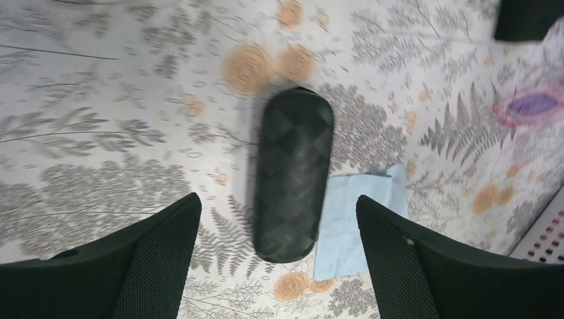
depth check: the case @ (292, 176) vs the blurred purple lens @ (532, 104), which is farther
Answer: The blurred purple lens.
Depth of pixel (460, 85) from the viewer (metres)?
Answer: Approx. 0.306 metres.
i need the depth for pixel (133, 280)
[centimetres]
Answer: Approx. 8.1 centimetres.
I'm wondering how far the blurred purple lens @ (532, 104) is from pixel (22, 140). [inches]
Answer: Approx. 18.7 inches.
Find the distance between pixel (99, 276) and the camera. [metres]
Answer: Approx. 0.066 metres.
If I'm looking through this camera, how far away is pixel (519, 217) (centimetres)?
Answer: Approx. 43.5 centimetres.
